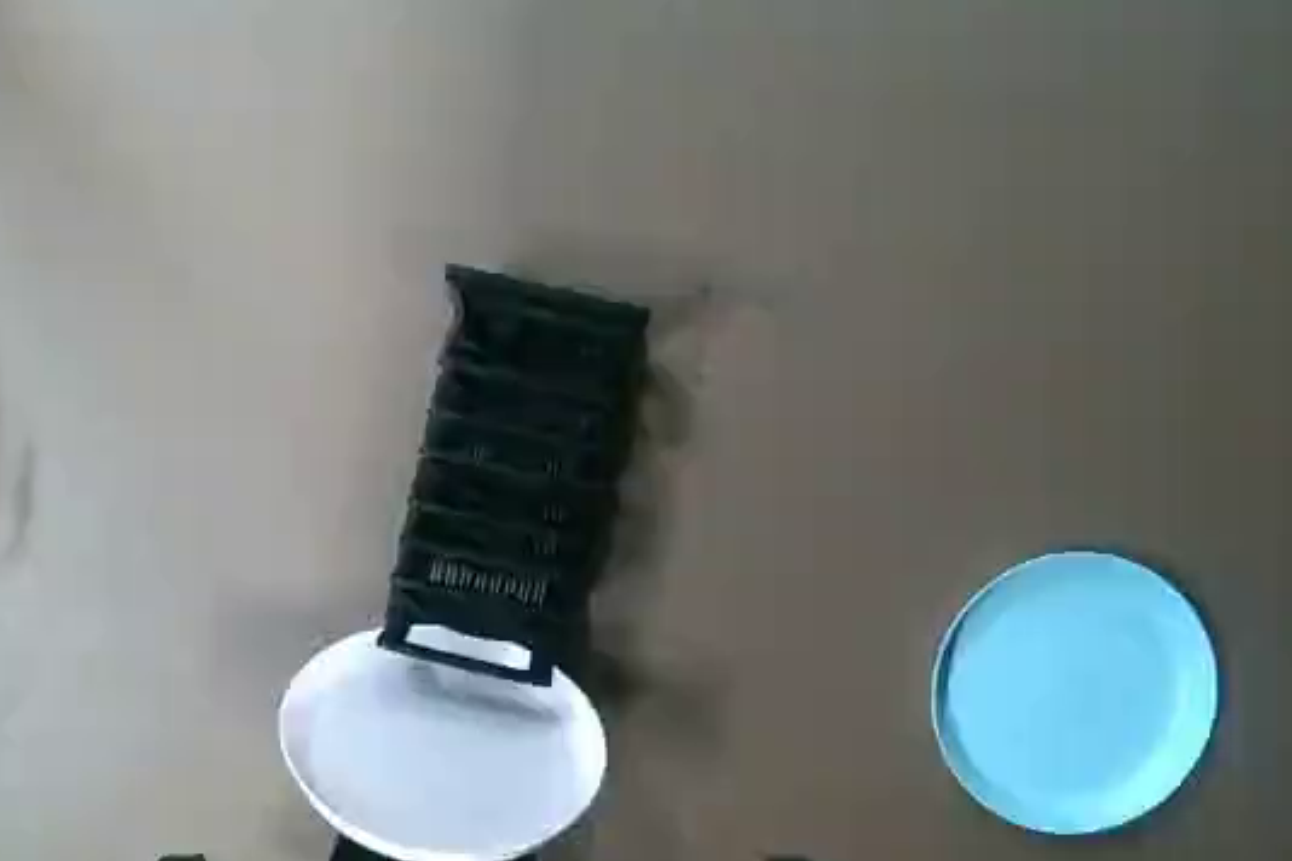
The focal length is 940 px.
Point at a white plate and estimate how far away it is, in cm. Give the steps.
Position in the image: (436, 765)
Endpoints: (279, 722), (595, 791)
Size in pixels = √((595 - 279)² + (791 - 722)²) = 323 px
Physical size ≈ 17.7 cm
Distance = focal length · physical size / size in pixels = 940 · 17.7 / 323 = 51.5 cm
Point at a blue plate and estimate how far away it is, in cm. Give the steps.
Position in the image: (1077, 673)
Endpoints: (932, 692), (1215, 692)
Size in pixels = 1215 - 932 = 283 px
Physical size ≈ 17.9 cm
Distance = focal length · physical size / size in pixels = 940 · 17.9 / 283 = 59.5 cm
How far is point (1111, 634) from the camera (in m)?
0.610
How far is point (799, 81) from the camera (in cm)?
59.1
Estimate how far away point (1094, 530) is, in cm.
60.9
